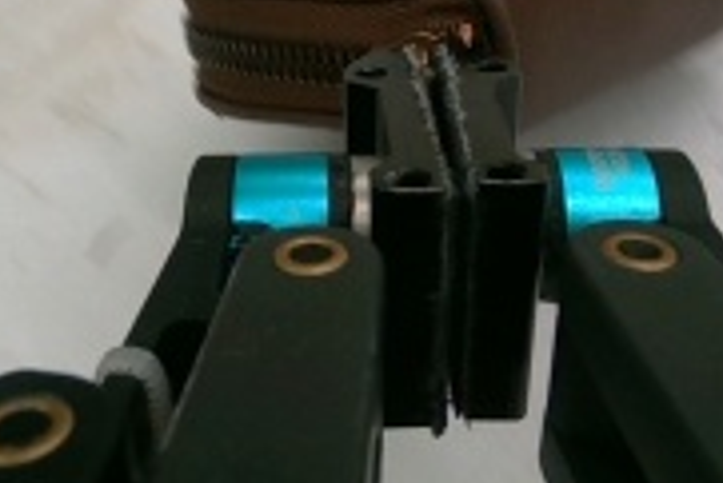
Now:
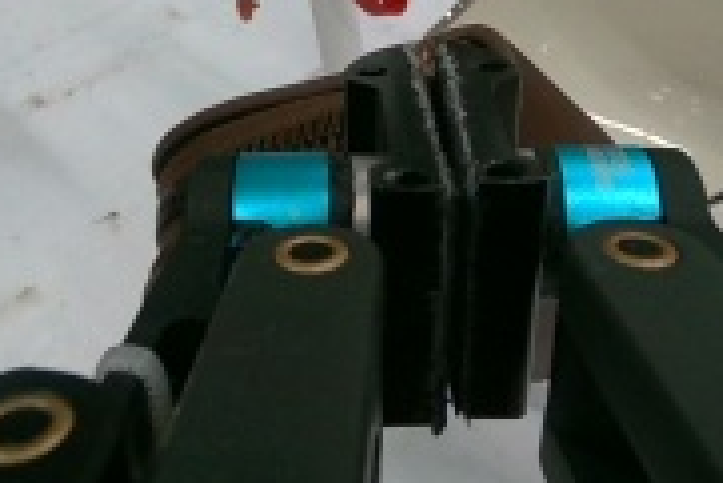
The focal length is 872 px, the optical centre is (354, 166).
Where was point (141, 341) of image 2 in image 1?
on the gripper
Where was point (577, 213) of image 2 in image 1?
on the gripper
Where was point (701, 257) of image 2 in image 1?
on the gripper
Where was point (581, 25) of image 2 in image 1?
out of view
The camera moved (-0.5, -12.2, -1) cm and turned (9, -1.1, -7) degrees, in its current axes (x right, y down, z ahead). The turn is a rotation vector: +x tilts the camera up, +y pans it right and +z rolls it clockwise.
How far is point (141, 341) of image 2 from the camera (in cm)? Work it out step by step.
Same point in image 1: it moves with the camera, so can't triangulate
Estimated depth ~ 7.6 cm
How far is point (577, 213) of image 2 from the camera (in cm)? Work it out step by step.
Same point in image 1: it moves with the camera, so can't triangulate
Estimated depth ~ 9.0 cm
